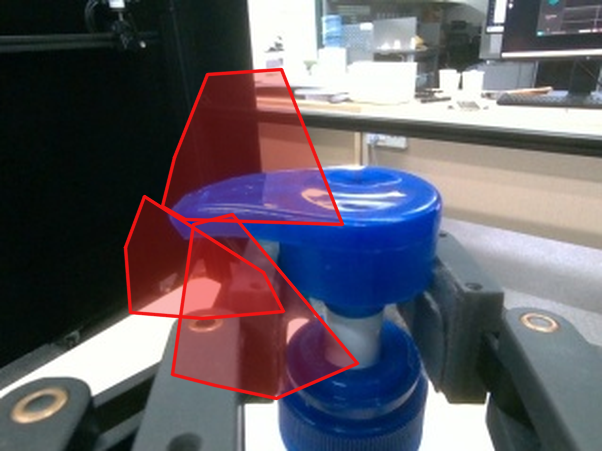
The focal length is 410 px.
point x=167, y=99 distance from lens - 1.41 m
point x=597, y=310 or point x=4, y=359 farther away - point x=597, y=310
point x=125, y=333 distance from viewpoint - 0.61 m
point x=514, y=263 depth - 1.84 m
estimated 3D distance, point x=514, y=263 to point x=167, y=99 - 1.61 m
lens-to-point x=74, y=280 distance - 1.33 m
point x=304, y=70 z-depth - 1.99 m
